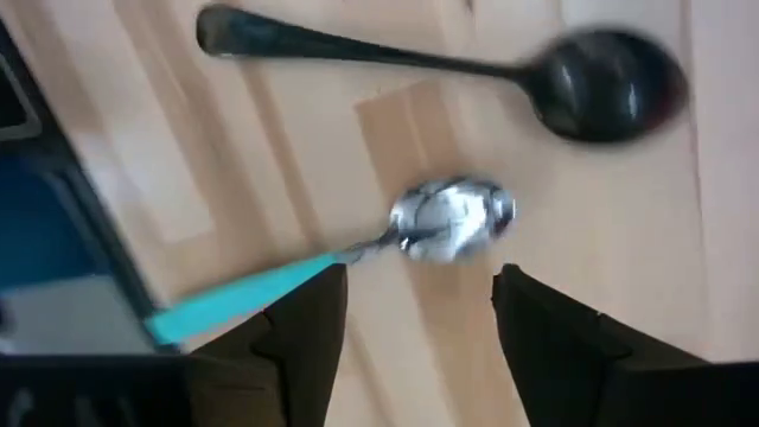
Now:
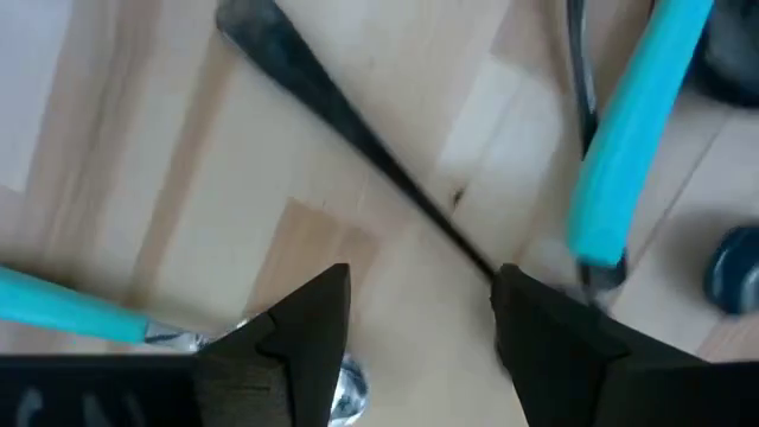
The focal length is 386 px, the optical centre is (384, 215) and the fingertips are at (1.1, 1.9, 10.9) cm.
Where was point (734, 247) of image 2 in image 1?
out of view
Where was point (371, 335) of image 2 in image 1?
[490, 157]
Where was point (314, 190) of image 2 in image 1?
[365, 88]
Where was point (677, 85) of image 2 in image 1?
out of view
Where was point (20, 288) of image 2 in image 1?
[248, 287]
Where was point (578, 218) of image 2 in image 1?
out of view
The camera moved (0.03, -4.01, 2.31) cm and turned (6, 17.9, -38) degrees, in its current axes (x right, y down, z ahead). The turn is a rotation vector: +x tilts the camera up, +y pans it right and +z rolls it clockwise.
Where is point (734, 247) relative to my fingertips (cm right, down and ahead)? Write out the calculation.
Same point in image 1: out of view, so can't triangulate
Estimated depth ≈ 13.8 cm
Right of the camera ≈ 12.7 cm
Down from the camera ≈ 1.1 cm
Offset = (right, down, depth) - fingertips = (12.7, 1.1, 13.8) - (1.1, 1.9, 10.9) = (11.6, -0.8, 2.9) cm
If I closed now, would that point be between the fingertips? no
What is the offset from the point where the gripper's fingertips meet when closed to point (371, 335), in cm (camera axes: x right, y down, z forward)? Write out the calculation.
Same point in image 1: (490, 157)
Lens distortion: small
Corrected for the turn = (490, 157) rotated by (-6, -17.9, 38) degrees = (375, 233)
Disparity in y = 233 - 335 = -102 px
Pixels from centre = 233 - 215 = 18 px
Depth = (focal length · move down - pixels from centre · move ahead) / disparity = (386 · (-4.01) - 18 · 2.31) / (-102) = (-1547.86 - 41.58) / (-102) = -1589.44 / (-102) = 15.6 cm
Right of the camera = (x - centre x) · depth / focal length = (371 - 384) · 15.6 / 386 = -0.5 cm
Down from the camera = (y - centre y) · depth / focal length = (335 - 215) · 15.6 / 386 = 4.8 cm
Offset = (right, down, depth) - fingertips = (-0.5, 4.8, 15.6) - (1.1, 1.9, 10.9) = (-1.6, 2.9, 4.7) cm
If I closed now, would that point be between the fingertips? no
